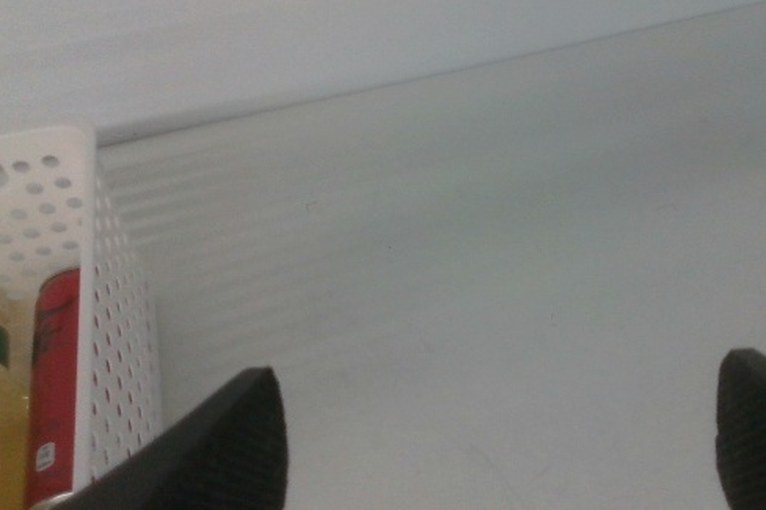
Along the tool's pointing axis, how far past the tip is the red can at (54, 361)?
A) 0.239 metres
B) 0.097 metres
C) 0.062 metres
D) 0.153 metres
A
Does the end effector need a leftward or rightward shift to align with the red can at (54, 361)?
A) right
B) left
B
